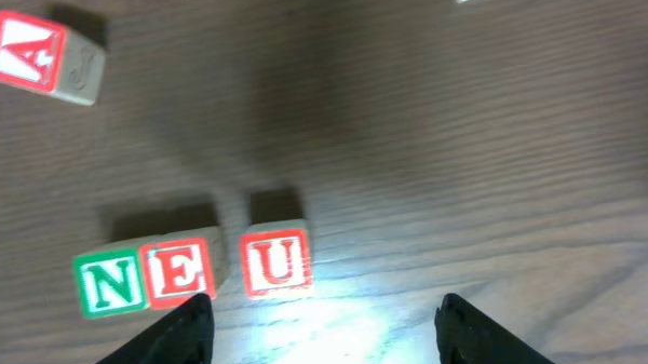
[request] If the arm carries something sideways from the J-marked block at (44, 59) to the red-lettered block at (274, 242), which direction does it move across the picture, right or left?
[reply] right
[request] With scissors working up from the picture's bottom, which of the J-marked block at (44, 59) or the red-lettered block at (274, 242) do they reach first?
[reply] the red-lettered block
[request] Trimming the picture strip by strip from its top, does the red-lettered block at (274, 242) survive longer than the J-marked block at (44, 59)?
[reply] yes
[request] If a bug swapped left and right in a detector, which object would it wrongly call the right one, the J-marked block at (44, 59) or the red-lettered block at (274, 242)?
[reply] the J-marked block
